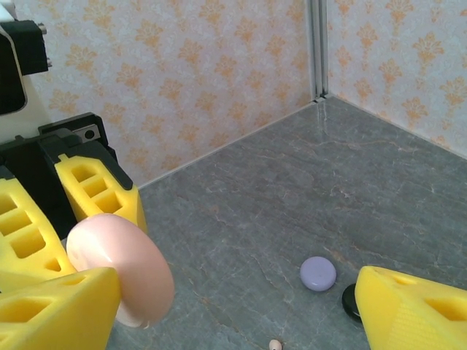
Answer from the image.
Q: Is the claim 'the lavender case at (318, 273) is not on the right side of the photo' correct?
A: no
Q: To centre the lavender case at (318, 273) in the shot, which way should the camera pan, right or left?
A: right
